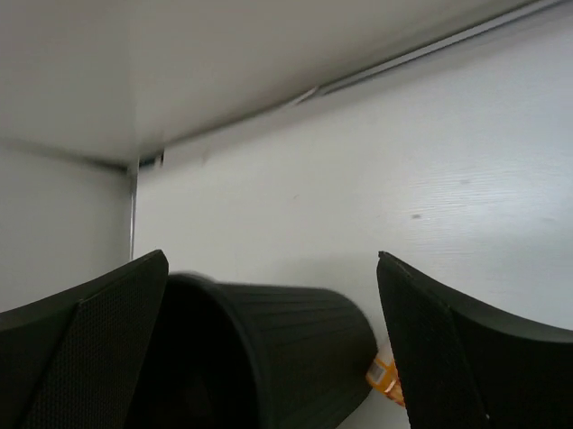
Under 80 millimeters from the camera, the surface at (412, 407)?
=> nope
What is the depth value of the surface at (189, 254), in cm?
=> 76.6 centimeters
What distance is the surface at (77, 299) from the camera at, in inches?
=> 3.6 inches
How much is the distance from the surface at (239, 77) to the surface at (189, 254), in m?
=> 0.393 meters
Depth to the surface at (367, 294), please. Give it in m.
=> 0.506 meters
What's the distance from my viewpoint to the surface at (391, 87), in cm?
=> 52.3 centimeters
